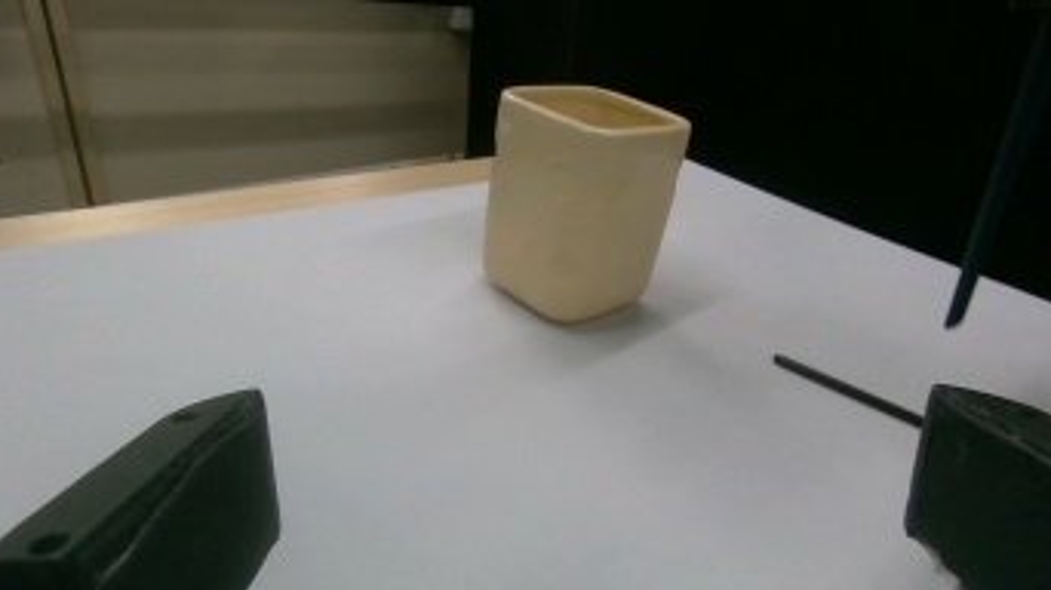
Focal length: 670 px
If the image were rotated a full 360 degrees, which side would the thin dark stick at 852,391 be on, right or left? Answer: Right
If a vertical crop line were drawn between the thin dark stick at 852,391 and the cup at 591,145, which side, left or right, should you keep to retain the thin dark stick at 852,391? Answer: Right
